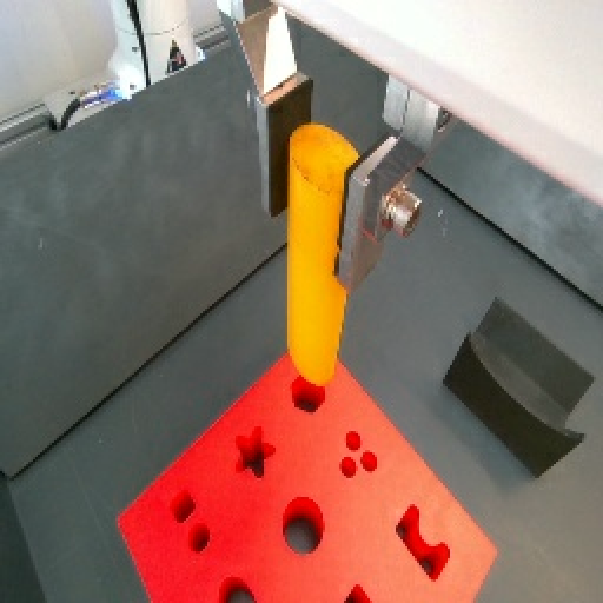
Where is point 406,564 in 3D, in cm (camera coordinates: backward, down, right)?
(-29.9, 16.0, 9.2)

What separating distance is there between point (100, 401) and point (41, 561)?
12.0 cm

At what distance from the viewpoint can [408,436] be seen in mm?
403

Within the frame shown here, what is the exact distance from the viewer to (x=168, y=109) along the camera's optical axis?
414mm

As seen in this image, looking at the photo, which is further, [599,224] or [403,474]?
[599,224]

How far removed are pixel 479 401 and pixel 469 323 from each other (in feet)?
0.322

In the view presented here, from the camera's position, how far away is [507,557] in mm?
349

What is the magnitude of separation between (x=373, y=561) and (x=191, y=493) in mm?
159

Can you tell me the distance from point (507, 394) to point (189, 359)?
1.143ft

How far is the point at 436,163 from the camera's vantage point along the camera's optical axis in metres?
0.596

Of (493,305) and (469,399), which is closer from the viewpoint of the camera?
(469,399)

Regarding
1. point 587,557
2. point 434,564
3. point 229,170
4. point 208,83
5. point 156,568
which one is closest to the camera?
point 156,568

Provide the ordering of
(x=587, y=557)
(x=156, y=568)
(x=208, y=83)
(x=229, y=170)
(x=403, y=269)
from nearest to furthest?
(x=156, y=568)
(x=587, y=557)
(x=208, y=83)
(x=229, y=170)
(x=403, y=269)

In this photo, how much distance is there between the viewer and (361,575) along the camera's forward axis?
0.966 ft

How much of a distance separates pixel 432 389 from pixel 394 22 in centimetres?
40.3

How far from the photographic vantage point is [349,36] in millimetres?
81

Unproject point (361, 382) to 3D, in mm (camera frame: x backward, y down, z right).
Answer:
(-433, 69, 79)

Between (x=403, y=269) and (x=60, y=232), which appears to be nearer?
(x=60, y=232)

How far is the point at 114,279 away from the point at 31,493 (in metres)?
0.179

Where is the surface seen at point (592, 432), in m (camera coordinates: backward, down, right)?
(-0.411, 0.108, 0.335)

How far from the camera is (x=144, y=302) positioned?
0.426 meters

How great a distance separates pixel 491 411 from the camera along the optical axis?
15.60 inches

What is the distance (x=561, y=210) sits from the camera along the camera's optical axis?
47.9cm
